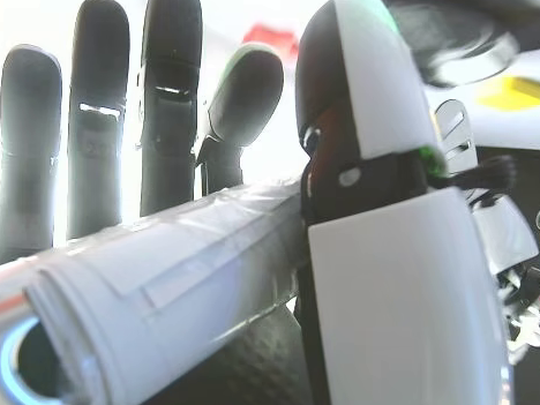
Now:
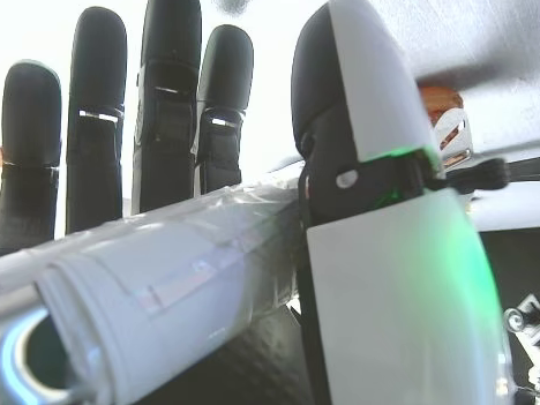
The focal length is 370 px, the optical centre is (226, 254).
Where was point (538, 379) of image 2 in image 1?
out of view
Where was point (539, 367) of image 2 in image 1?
out of view
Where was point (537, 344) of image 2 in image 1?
out of view
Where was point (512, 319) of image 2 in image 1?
out of view
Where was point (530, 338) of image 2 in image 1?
out of view
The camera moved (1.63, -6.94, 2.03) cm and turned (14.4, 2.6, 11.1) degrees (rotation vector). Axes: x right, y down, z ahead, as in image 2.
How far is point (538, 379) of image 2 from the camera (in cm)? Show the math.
In image 1: out of view, so can't triangulate
Depth ≈ 30.9 cm
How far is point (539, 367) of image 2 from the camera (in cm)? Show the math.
In image 1: out of view, so can't triangulate
Depth ≈ 31.5 cm
